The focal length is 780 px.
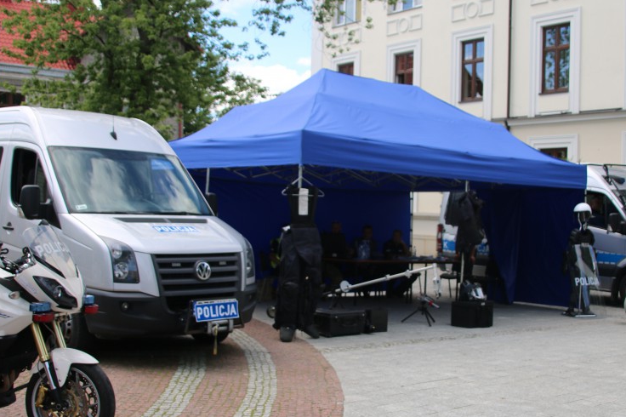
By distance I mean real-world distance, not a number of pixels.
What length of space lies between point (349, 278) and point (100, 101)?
844cm

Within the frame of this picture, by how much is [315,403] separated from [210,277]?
6.26 feet

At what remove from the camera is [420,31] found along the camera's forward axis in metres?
30.4

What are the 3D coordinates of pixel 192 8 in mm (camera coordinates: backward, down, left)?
(-19736, -5016, 3012)

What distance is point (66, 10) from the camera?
19.7 metres

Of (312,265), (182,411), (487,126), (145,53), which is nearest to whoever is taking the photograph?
(182,411)

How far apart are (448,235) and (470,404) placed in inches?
455

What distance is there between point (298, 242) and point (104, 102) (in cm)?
1160

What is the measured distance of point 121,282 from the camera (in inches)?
289

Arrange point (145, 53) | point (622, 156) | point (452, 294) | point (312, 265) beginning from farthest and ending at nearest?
1. point (622, 156)
2. point (145, 53)
3. point (452, 294)
4. point (312, 265)

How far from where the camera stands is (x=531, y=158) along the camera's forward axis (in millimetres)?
12340

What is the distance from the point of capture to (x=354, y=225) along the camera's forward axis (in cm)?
1629

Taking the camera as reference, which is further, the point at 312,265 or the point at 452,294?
the point at 452,294

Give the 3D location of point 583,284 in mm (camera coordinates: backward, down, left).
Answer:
(-12707, 1250, -4448)

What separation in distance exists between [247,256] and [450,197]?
696 cm

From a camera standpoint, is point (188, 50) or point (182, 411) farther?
point (188, 50)

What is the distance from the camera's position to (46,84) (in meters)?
20.6

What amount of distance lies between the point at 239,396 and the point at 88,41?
571 inches

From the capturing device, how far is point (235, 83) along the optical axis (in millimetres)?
22571

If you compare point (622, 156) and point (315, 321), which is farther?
point (622, 156)

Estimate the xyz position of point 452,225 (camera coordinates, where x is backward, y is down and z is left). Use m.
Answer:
(-12.02, 0.26, -2.16)

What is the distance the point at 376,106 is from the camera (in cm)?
1221

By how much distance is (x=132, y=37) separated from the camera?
20029 millimetres
